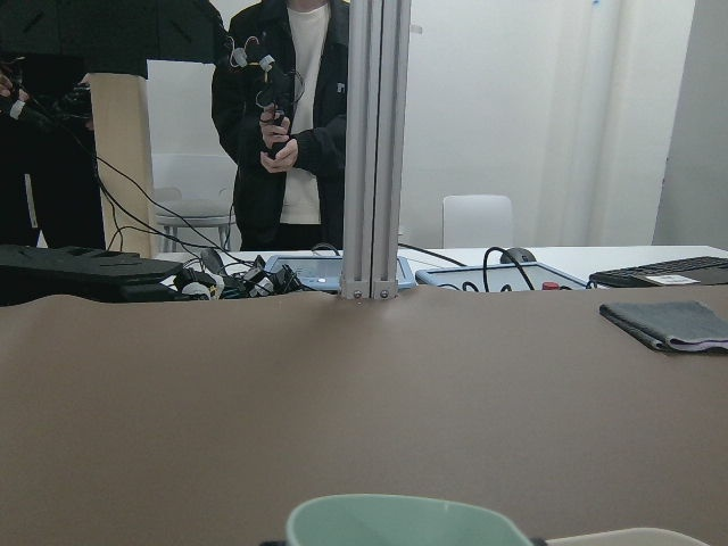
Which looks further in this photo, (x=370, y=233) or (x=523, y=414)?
(x=370, y=233)

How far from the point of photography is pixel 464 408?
0.401m

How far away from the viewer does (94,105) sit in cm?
108.3

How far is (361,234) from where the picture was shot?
61.0 centimetres

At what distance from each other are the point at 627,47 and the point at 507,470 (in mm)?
2536

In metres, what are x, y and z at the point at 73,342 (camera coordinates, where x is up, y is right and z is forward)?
(-0.062, -0.271, 0.492)

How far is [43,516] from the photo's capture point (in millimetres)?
277

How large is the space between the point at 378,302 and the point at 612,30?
2427 mm

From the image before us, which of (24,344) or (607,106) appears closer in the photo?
(24,344)

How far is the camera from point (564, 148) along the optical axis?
8.765 ft

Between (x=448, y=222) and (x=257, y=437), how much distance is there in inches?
77.86

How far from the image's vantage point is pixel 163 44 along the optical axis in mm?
1078

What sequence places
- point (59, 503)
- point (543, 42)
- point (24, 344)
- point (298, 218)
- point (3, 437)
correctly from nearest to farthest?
1. point (59, 503)
2. point (3, 437)
3. point (24, 344)
4. point (298, 218)
5. point (543, 42)

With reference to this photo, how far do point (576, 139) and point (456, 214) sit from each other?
82.7 cm

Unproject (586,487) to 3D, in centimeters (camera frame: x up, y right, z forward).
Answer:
(-12.7, 13.3, 31.7)

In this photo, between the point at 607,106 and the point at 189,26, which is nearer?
the point at 189,26

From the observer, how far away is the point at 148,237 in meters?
1.167

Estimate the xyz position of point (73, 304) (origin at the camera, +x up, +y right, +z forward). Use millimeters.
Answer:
(-31, -317, 575)

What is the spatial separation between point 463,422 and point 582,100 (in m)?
2.542

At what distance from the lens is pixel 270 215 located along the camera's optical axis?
152.1 cm

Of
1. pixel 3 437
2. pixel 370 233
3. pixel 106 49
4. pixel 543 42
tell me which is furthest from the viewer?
pixel 543 42

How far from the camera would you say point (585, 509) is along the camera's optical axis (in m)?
0.299

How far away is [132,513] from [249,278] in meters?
0.637
